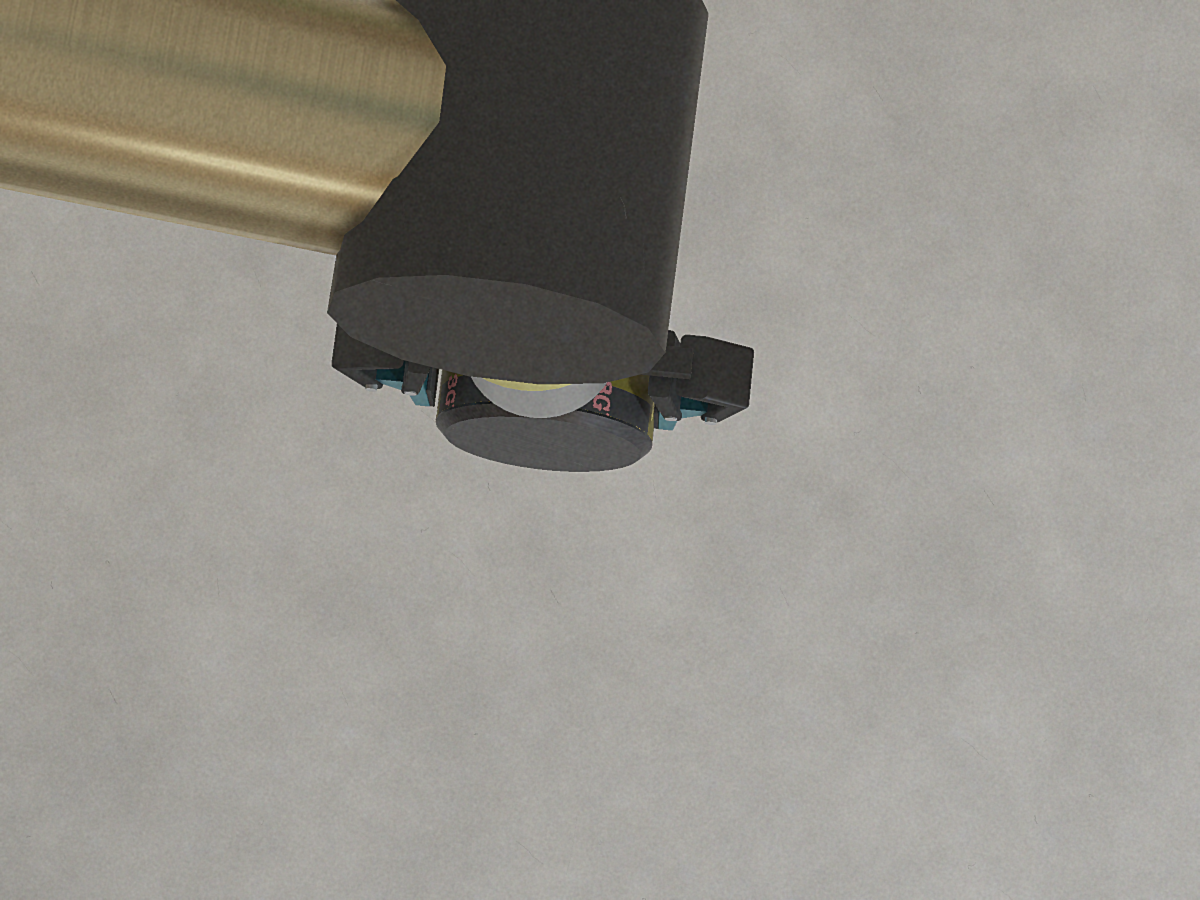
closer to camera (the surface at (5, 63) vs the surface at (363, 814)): the surface at (5, 63)
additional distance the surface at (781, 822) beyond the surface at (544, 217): 55 cm
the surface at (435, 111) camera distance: 79 cm
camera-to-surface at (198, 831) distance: 134 cm
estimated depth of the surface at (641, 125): 80 cm
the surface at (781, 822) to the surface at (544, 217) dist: 61 cm
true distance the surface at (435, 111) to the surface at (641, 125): 6 cm
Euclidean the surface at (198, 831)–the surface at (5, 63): 64 cm
